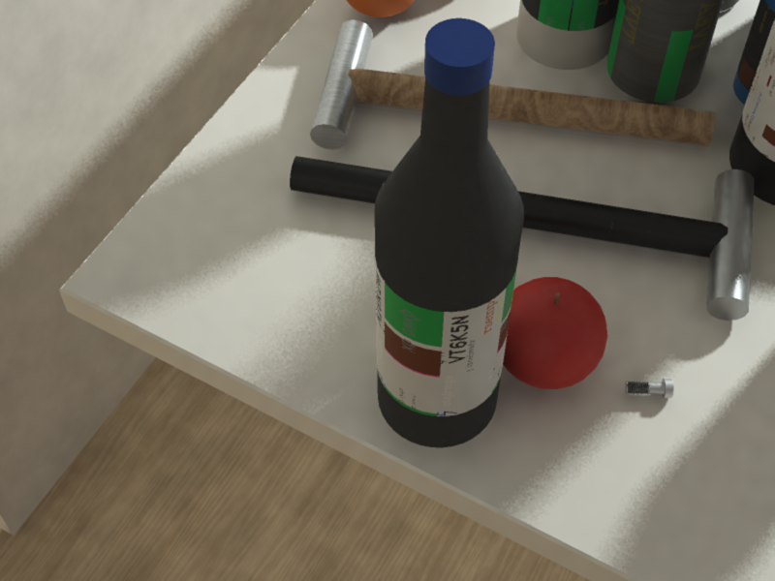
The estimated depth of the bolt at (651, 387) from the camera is 0.752 metres.
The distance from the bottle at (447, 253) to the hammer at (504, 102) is 0.322 metres.
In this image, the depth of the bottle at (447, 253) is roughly 0.581 metres.
